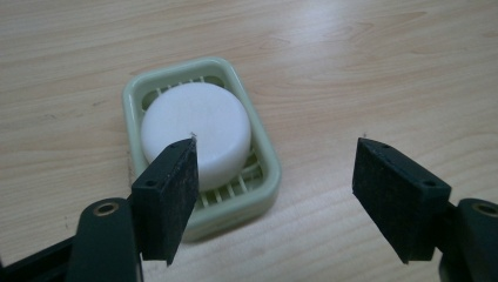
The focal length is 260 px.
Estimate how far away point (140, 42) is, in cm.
25.0
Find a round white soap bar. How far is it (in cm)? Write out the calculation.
Position in the image: (197, 111)
Edge pixels: (151, 105), (245, 158)
Apparent span = sqrt((245 - 151)**2 + (158 - 105)**2) = 108 px
Actual span ~ 6.8 cm
Distance from the camera = focal length * actual span / apparent span = 260 * 6.8 / 108 = 16.4 cm
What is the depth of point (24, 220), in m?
0.169
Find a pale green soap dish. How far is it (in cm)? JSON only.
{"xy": [233, 203], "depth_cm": 14.5}
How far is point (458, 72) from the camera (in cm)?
24.3
